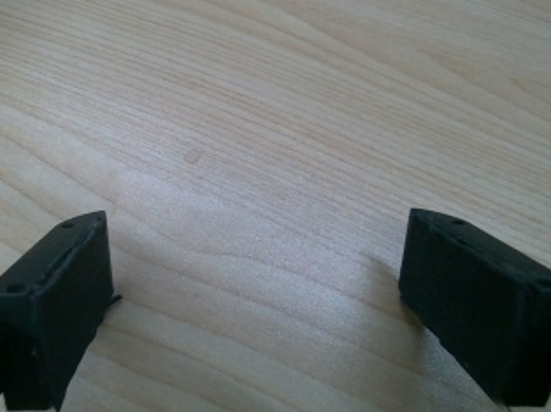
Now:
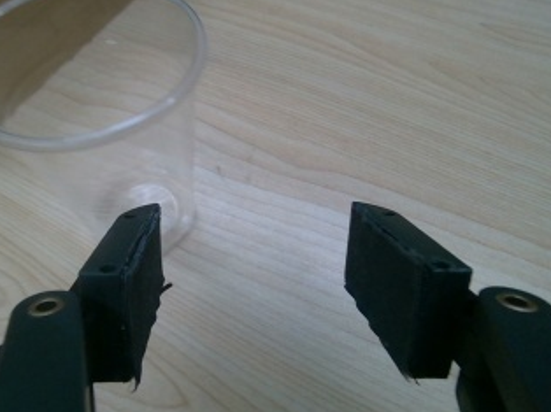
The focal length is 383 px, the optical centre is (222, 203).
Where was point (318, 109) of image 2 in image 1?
[240, 134]
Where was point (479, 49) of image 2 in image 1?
[511, 35]
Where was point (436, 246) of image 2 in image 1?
on the gripper
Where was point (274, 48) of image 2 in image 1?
[184, 29]
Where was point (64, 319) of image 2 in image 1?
on the gripper
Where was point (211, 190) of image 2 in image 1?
hidden
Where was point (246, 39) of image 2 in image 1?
[143, 15]
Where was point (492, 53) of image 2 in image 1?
[531, 40]
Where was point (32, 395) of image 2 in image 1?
on the gripper
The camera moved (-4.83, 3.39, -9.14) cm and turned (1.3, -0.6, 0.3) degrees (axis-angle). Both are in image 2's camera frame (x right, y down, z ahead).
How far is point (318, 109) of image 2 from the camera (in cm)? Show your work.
In image 1: (240, 134)
Lens distortion: small
Corrected for the turn = (240, 134) rotated by (-1.3, 0.6, -0.3) degrees = (244, 143)
Parallax in x = 244 - 318 = -74 px
Pixels from centre = 244 - 222 = 22 px
Depth = (focal length * move right - pixels from centre * move ahead) / parallax = (383 * (-4.83) - 22 * (-9.14)) / (-74) = (-1849.89 - (-201.08)) / (-74) = -1648.81 / (-74) = 22.3 cm
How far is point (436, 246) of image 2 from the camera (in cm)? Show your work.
In image 1: it moves with the camera, so can't triangulate
Estimated depth: about 7.5 cm
